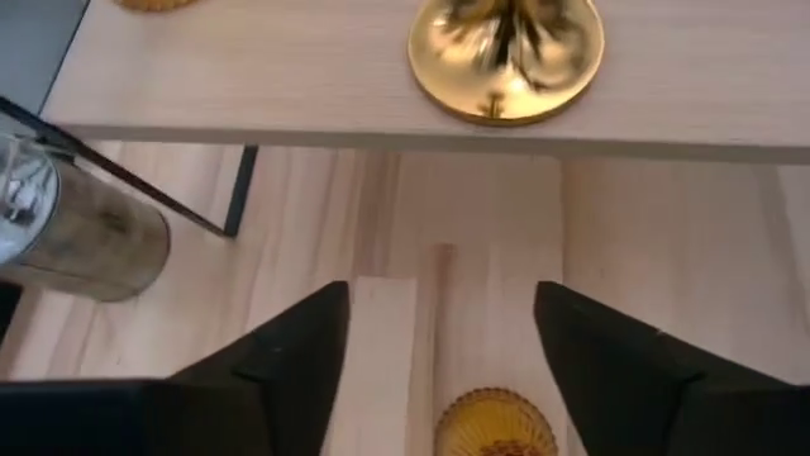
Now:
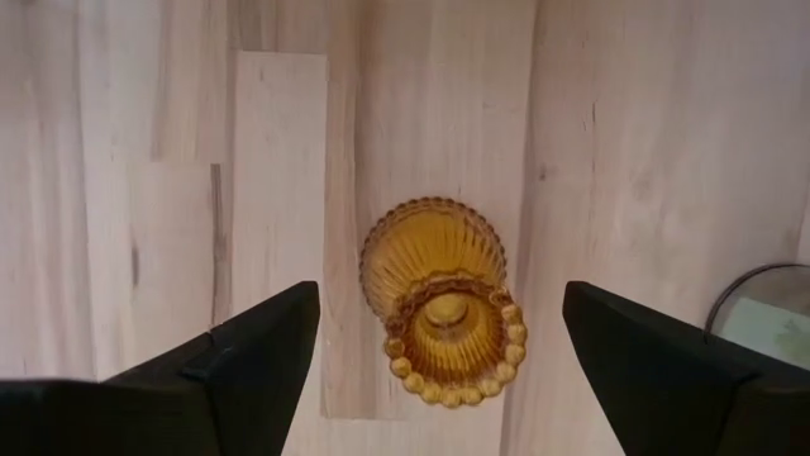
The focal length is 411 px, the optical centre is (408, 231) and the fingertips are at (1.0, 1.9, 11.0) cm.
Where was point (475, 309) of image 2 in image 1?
out of view
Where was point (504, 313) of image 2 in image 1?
out of view
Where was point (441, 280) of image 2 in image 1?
[502, 445]
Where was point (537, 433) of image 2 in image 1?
out of view
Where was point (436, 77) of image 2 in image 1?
[495, 292]
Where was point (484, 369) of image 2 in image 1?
out of view
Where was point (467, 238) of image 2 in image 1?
[522, 423]
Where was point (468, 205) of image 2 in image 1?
[522, 395]
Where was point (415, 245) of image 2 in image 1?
[481, 425]
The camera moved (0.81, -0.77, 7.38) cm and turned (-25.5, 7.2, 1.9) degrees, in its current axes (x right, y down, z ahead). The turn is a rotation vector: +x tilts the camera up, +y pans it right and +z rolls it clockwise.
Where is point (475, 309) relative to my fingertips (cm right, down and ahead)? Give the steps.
Same point in image 1: out of view, so can't triangulate
Depth by eye: about 11.9 cm
Right of the camera = (x - centre x) * depth / focal length = (475 - 408) * 11.9 / 411 = 1.9 cm
Down from the camera = (y - centre y) * depth / focal length = (309 - 231) * 11.9 / 411 = 2.3 cm
Offset = (right, down, depth) - fingertips = (1.9, 2.3, 11.9) - (1.0, 1.9, 11.0) = (0.9, 0.4, 0.9) cm
Between the fingers? maybe
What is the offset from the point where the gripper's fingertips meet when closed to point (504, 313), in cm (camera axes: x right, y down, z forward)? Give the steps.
Same point in image 1: out of view, so can't triangulate
Depth by eye: about 11.1 cm
Right of the camera = (x - centre x) * depth / focal length = (504 - 408) * 11.1 / 411 = 2.6 cm
Down from the camera = (y - centre y) * depth / focal length = (313 - 231) * 11.1 / 411 = 2.2 cm
Offset = (right, down, depth) - fingertips = (2.6, 2.2, 11.1) - (1.0, 1.9, 11.0) = (1.6, 0.3, 0.1) cm
Between the fingers? yes
